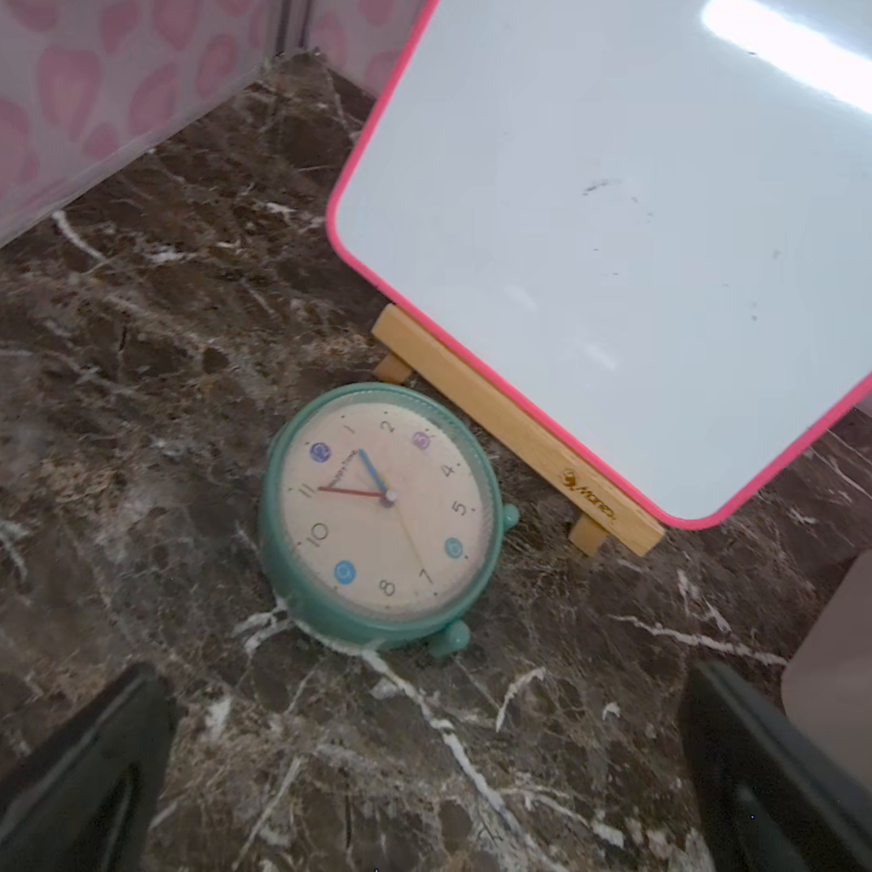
1. How far laterally do the gripper fingers have to travel to be aligned with the green clock at 381,511? Tell me briefly.
Something like 2.3 cm to the left.
2. Still short of the green clock at 381,511 after the jaws advance 30 cm straight ahead?
No
